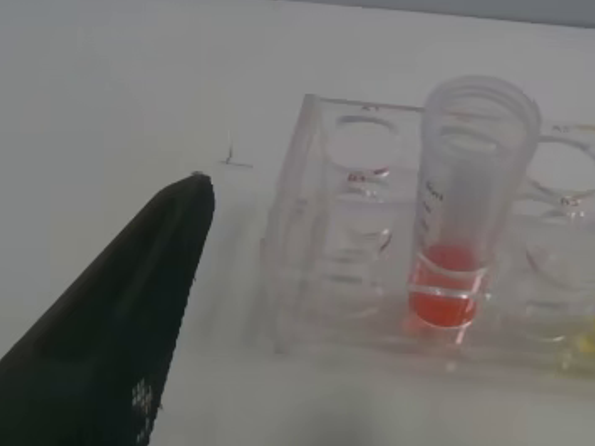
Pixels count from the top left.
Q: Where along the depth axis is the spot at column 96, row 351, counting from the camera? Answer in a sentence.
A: Its depth is about 81 mm.
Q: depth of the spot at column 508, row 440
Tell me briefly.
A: 197 mm from the camera.
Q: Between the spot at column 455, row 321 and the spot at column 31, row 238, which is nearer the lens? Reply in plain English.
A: The spot at column 455, row 321, by the look of it.
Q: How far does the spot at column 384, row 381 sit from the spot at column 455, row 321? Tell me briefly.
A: About 40 mm apart.
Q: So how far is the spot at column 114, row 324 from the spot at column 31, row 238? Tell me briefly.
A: Straight line: 217 mm.
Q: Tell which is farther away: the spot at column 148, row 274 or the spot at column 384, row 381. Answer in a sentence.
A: That's the spot at column 384, row 381.
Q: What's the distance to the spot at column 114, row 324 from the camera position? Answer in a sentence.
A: It's roughly 85 mm from the lens.
